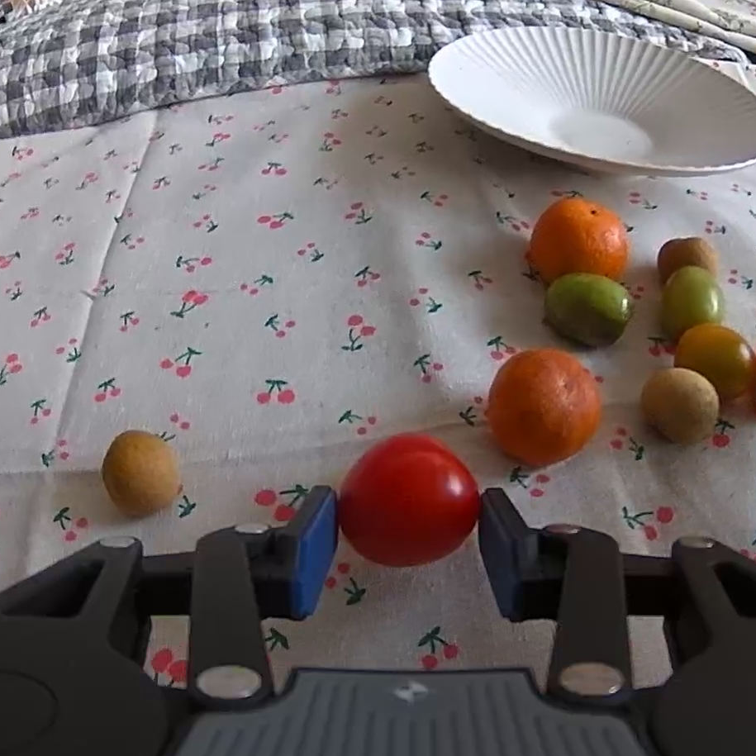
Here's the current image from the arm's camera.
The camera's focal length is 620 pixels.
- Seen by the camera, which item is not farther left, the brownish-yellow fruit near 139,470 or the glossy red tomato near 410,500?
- the glossy red tomato
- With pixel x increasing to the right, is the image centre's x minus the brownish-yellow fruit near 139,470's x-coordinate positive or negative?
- positive
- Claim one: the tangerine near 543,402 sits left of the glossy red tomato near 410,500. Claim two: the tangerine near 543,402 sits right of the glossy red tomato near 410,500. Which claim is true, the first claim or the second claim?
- the second claim
